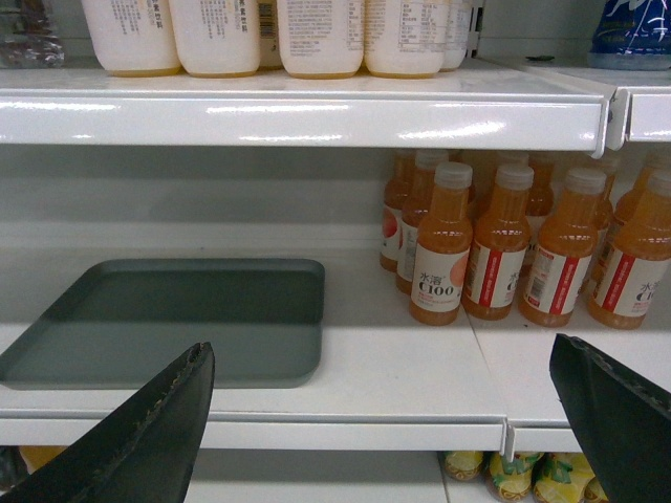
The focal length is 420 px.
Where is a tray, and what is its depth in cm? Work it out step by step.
Pixel: (271, 327)
Endpoints: (34, 323), (320, 323)
Size in pixels = 320 - 34 = 286 px
Physical size ≈ 34.8 cm
Distance from the camera = focal length * physical size / size in pixels = 420 * 34.8 / 286 = 51.1 cm
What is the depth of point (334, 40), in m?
0.296
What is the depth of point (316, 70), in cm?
30.5
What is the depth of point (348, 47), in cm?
30.1
